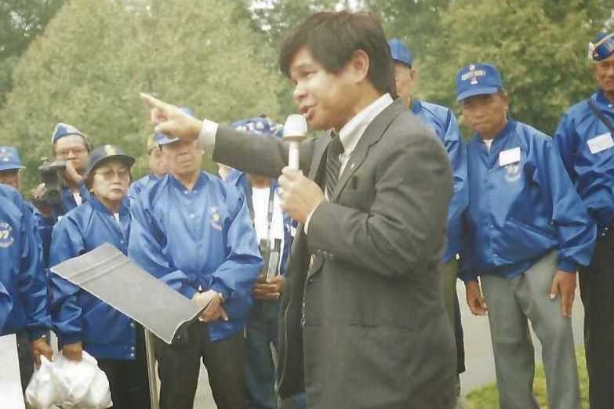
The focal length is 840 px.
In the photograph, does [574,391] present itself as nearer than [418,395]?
No

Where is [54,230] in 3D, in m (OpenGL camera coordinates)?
(-1.24, -0.13, -4.09)

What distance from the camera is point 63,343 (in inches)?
152

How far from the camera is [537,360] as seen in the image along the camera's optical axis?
556cm

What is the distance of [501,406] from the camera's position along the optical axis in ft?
14.3

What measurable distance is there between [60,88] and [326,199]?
247 centimetres

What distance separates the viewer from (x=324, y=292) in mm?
2284

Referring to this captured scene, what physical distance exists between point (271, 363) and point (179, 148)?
1.23 meters

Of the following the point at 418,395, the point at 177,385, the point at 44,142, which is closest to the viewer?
the point at 418,395

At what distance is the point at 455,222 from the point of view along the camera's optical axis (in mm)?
4243

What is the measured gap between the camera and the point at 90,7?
4.26 m

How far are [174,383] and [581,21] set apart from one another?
270cm

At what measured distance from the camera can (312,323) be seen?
231cm

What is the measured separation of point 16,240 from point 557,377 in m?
2.72

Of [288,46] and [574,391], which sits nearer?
[288,46]

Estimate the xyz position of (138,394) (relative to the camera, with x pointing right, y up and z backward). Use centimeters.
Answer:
(-85, -96, -417)

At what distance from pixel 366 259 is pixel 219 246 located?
1.94m

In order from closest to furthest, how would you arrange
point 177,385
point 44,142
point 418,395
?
point 418,395, point 177,385, point 44,142

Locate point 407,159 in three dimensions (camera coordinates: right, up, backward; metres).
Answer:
(0.26, 0.11, -2.14)

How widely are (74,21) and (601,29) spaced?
8.75ft

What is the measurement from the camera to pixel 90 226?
410 centimetres

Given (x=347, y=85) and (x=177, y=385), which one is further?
(x=177, y=385)

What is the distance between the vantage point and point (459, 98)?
418cm
